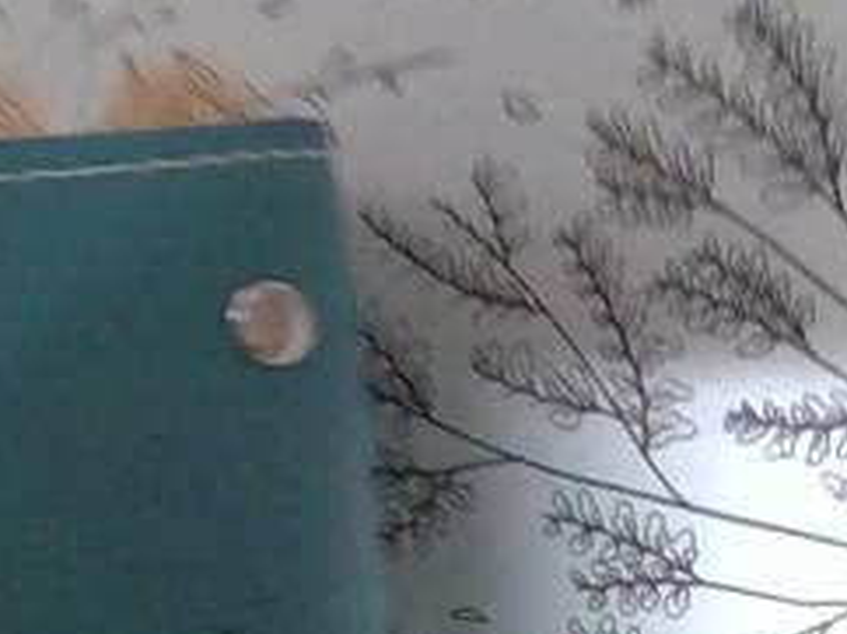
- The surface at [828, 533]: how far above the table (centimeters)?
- 0 centimeters
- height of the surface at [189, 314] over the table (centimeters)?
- 5 centimeters
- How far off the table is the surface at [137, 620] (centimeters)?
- 6 centimeters
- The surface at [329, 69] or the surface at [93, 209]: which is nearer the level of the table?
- the surface at [329, 69]
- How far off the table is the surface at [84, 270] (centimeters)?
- 6 centimeters
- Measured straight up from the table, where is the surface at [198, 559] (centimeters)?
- 6 centimeters
